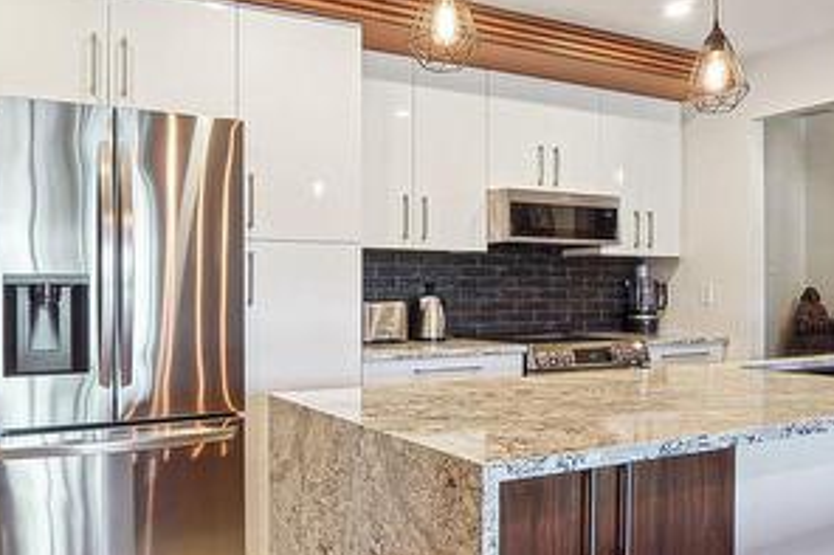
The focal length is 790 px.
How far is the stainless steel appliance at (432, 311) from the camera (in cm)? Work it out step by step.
Edge pixels: (429, 281), (429, 342)
True span ≈ 31.6 cm
Span in the image = 342 − 281 = 61 px
Depth = focal length × true span / span in the image = 790 × 31.6 / 61 = 409.2 cm
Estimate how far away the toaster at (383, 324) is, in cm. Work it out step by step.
Edge pixels: (362, 321), (408, 321)
True span ≈ 23.3 cm
Span in the image = 408 − 362 = 46 px
Depth = focal length × true span / span in the image = 790 × 23.3 / 46 = 400.2 cm
